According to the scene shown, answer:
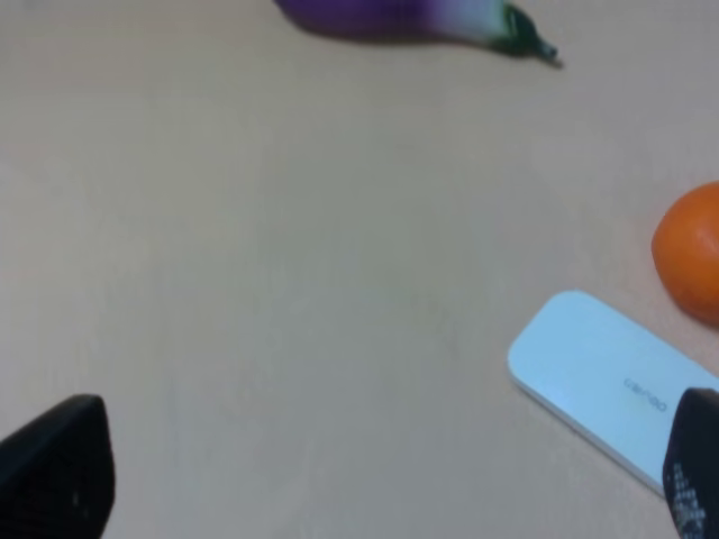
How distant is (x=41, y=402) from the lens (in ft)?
1.278

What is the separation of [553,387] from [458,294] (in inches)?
2.95

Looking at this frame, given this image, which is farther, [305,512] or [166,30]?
[166,30]

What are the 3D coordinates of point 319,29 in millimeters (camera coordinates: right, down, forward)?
(-28, -171, 498)

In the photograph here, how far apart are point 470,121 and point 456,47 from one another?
6.7 centimetres

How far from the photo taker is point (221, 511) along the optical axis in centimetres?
34.7

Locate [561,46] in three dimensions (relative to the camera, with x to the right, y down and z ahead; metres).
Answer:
(0.142, -0.153, 0.481)

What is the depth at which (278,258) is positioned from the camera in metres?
0.421

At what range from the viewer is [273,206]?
17.39 inches

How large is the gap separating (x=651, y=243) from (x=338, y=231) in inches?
7.20

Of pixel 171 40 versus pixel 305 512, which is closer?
pixel 305 512

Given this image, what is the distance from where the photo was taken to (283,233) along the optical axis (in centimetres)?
43.0

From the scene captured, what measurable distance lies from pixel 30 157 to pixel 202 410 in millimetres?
239

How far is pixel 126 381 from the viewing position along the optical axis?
15.34 inches

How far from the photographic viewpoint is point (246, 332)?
1.301 ft

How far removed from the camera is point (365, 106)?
476mm

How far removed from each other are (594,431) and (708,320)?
90 millimetres

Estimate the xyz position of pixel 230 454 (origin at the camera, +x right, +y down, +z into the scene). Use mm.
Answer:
(-67, 99, 361)

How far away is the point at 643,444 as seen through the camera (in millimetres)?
329

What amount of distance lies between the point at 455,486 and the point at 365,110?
0.849 feet
